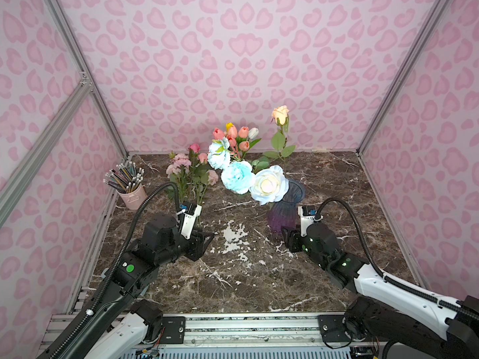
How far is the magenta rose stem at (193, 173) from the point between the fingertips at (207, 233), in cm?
42.5
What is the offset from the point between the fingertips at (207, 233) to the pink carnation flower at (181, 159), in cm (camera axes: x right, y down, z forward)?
-14.3, -23.4, 33.3
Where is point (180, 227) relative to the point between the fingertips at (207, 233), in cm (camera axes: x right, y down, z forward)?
-7.2, -2.8, -4.7
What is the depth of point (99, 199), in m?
1.069
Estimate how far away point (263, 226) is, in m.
0.975
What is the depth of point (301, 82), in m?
1.002
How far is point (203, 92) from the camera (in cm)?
102.8
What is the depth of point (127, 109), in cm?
108.6
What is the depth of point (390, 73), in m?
0.966
